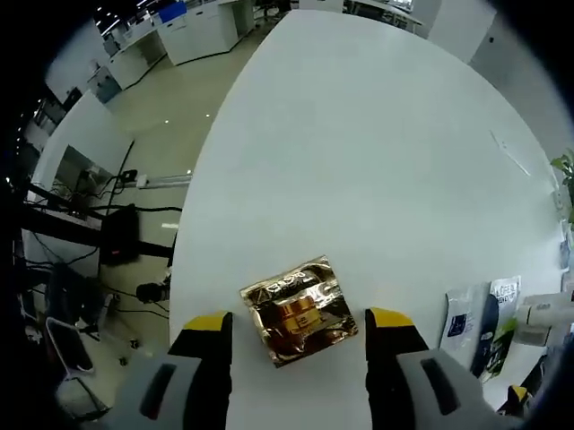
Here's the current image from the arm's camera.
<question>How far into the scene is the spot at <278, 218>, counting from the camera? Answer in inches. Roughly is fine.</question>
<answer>5</answer>
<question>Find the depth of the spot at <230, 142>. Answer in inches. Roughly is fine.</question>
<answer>6</answer>
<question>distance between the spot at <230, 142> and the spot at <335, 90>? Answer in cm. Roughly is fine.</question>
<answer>12</answer>
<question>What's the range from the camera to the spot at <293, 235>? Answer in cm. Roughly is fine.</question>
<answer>13</answer>
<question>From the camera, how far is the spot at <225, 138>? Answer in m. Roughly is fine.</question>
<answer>0.14</answer>
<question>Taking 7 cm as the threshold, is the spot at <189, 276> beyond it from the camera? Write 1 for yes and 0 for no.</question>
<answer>1</answer>
